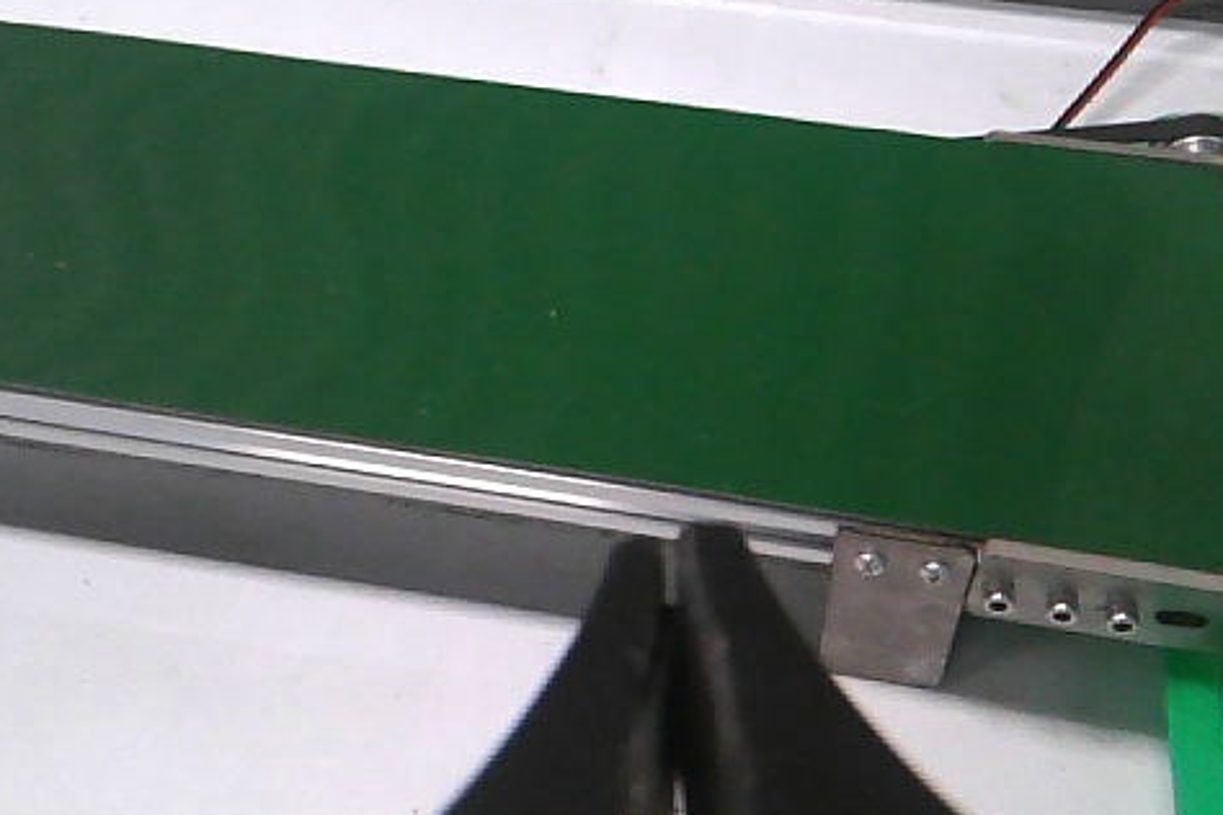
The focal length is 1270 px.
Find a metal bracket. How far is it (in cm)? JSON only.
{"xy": [894, 586], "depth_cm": 31.7}
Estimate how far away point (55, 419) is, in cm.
33.6
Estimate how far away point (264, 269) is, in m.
0.362
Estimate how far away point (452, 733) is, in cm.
34.2
